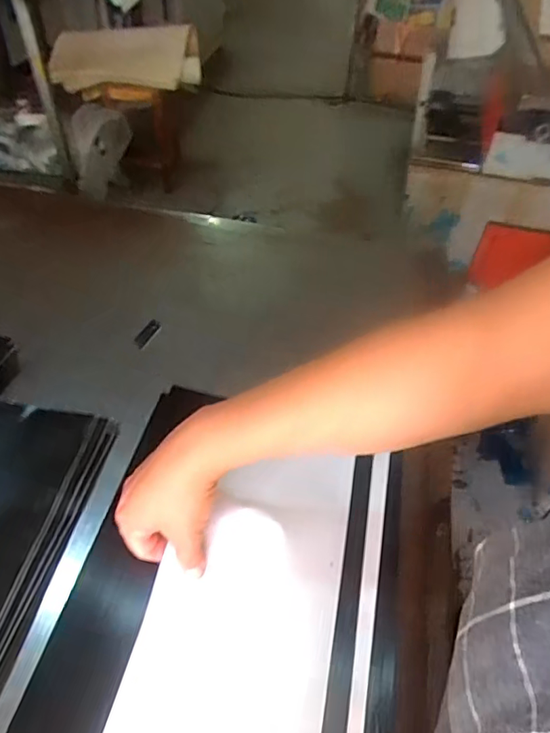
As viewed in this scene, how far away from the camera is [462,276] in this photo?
1.352 m

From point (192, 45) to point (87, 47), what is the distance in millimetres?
310

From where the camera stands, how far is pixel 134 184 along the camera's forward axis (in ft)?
6.414

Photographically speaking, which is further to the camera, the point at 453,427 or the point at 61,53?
the point at 61,53

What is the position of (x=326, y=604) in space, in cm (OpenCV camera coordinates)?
(4.0, 18.5, 40.6)

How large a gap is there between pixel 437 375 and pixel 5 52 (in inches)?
92.52

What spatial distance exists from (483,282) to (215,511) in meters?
1.141

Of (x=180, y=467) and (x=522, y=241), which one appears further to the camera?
(x=522, y=241)

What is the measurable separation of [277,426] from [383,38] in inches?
86.62

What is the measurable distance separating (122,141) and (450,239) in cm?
117.2

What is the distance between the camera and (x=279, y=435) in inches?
13.80

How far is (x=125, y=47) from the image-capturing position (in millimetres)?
1552

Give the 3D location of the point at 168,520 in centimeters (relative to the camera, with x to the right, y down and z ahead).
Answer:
(-7.6, 11.0, 37.4)

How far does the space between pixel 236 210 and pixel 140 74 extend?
62.9 cm

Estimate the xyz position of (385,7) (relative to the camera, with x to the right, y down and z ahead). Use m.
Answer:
(0.421, -1.373, 2.002)

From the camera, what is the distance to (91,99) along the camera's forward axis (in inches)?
66.31

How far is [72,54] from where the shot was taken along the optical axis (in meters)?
1.554

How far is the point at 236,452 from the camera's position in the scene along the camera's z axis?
1.170 ft

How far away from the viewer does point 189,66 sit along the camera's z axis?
165.0 cm

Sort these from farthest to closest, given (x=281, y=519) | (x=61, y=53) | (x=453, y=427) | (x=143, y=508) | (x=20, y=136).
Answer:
1. (x=20, y=136)
2. (x=61, y=53)
3. (x=281, y=519)
4. (x=143, y=508)
5. (x=453, y=427)

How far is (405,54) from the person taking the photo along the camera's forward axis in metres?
2.077

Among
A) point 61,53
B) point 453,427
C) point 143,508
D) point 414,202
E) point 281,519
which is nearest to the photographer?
point 453,427

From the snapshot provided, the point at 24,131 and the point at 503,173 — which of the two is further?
the point at 24,131
